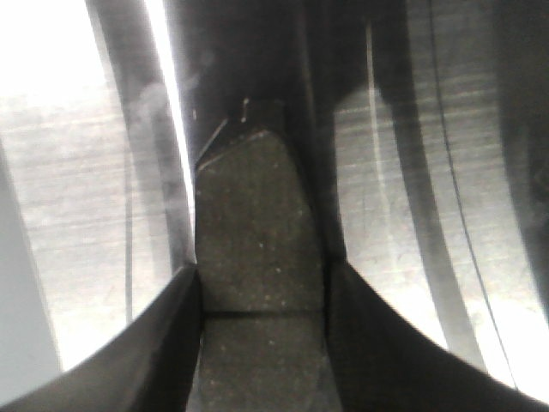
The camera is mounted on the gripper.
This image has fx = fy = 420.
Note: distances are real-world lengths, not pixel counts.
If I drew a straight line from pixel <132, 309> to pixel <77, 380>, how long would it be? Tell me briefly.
It comes to 6.6 centimetres.

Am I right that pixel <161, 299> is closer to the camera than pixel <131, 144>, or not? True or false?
true

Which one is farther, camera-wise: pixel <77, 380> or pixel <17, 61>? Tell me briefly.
I think pixel <17, 61>.

